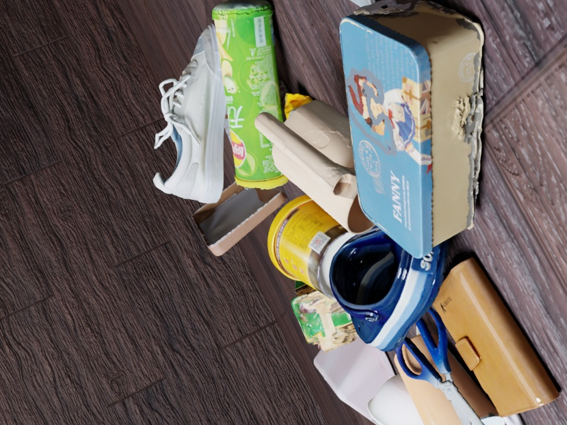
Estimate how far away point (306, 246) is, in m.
0.739
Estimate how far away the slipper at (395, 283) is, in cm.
62.7
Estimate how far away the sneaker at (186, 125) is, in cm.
82.3
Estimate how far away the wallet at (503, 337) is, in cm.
55.2
